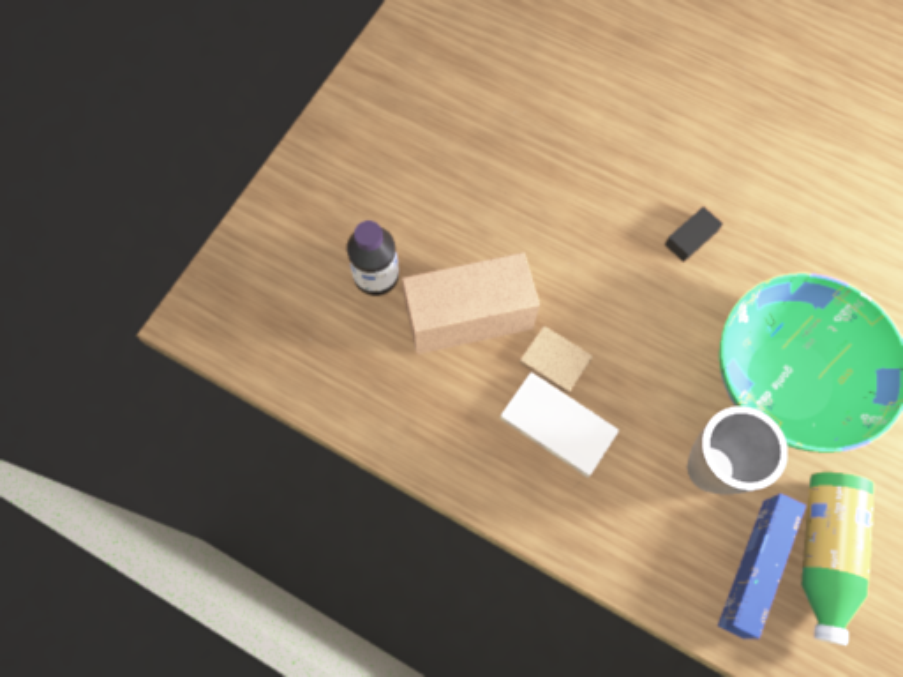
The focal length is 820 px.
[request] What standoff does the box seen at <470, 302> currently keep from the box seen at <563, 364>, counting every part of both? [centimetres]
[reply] 0.9cm
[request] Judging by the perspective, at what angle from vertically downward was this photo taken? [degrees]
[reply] 20°
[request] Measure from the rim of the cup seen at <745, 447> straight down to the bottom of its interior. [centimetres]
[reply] 10.7cm
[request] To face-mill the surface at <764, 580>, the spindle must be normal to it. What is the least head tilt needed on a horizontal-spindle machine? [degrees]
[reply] 90°
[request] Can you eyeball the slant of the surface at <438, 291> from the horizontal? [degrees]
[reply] 0°
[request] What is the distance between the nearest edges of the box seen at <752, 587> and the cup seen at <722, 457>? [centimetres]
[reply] 2.8cm
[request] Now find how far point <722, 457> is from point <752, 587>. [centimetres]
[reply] 14.7cm
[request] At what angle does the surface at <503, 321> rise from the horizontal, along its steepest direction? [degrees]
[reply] 89°
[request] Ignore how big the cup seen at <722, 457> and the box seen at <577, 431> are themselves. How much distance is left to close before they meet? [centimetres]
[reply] 7.8cm
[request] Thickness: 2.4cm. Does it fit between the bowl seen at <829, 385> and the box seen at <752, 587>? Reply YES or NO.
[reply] YES
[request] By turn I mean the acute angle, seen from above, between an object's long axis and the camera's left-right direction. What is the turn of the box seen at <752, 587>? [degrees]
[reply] 63°
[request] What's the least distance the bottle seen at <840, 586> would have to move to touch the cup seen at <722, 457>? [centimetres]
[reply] 6.5cm
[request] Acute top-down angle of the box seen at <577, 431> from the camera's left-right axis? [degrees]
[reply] 35°
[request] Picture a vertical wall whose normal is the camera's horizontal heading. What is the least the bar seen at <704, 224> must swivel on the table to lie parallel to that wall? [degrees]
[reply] 42°
